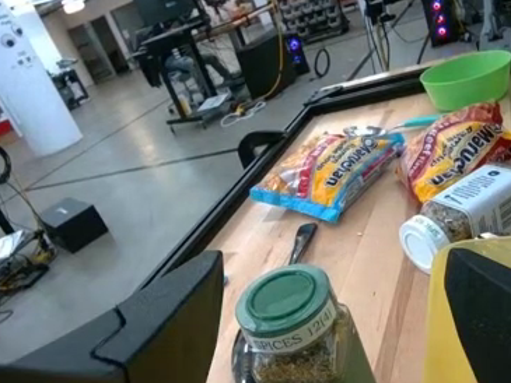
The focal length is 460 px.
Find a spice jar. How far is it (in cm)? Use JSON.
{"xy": [487, 204], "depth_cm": 32.6}
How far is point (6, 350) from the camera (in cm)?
223.8
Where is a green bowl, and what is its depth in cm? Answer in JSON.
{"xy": [465, 84], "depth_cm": 56.7}
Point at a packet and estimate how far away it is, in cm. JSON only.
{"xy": [322, 176], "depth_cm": 46.8}
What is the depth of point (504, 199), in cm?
33.3
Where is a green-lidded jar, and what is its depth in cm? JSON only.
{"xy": [312, 373], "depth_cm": 20.2}
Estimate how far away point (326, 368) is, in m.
0.20
